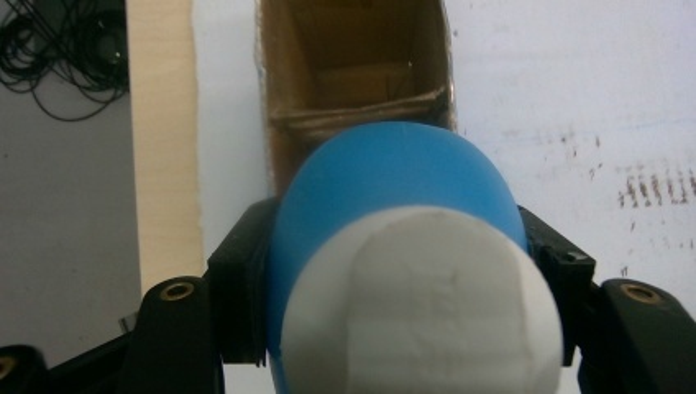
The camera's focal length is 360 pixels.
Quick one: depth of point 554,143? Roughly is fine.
345 mm
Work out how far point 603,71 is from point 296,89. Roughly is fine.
300 mm
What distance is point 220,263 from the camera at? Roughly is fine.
76 mm
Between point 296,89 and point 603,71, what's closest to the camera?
point 296,89
